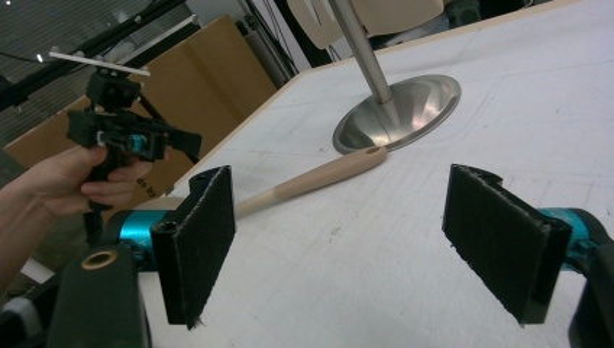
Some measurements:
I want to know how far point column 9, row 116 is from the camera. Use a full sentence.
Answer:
Along the camera's viewing axis, point column 9, row 116 is 221.7 centimetres out.
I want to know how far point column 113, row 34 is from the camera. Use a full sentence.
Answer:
Along the camera's viewing axis, point column 113, row 34 is 110.5 centimetres out.
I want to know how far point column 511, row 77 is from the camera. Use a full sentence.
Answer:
Along the camera's viewing axis, point column 511, row 77 is 28.8 centimetres out.
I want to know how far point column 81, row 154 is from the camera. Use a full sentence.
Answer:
Along the camera's viewing axis, point column 81, row 154 is 33.0 centimetres out.
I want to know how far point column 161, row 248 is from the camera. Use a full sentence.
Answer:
Along the camera's viewing axis, point column 161, row 248 is 6.5 centimetres out.
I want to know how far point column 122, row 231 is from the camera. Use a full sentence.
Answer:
Along the camera's viewing axis, point column 122, row 231 is 7.5 centimetres out.
